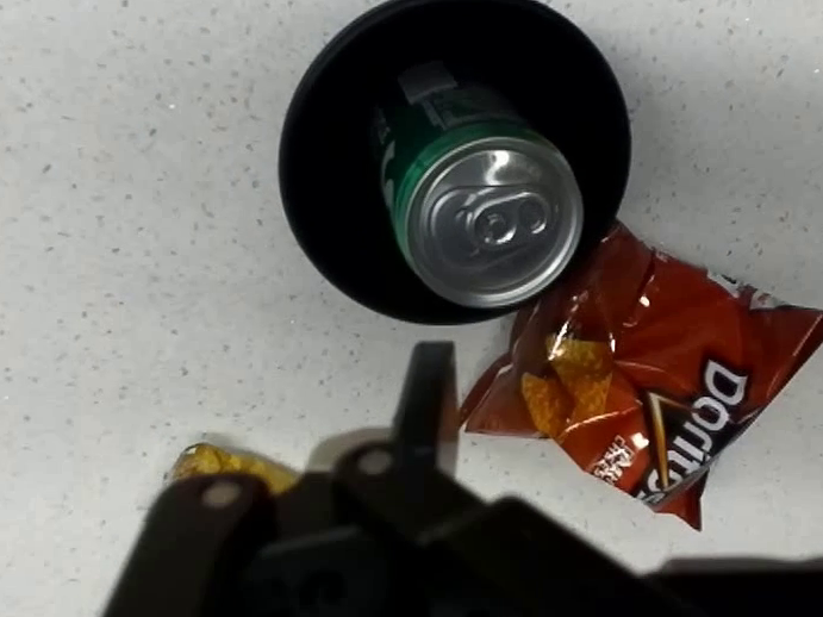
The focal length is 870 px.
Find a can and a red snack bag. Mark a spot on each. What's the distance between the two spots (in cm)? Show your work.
Can: at (479, 184), depth ≈ 25.0 cm
Red snack bag: at (659, 350), depth ≈ 38.0 cm
Offset across the image ≈ 9.2 cm
Depth offset = 38.0 - 25.0 = 13.0 cm
Straight-line distance = sqrt(offset across the image^2 + depth offset^2) = sqrt(9.2^2 + 13.0^2) = 15.9 cm
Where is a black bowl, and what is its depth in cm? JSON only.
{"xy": [479, 29], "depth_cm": 29.2}
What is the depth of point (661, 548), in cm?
51.1
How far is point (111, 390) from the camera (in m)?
0.378
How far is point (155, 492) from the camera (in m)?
0.409
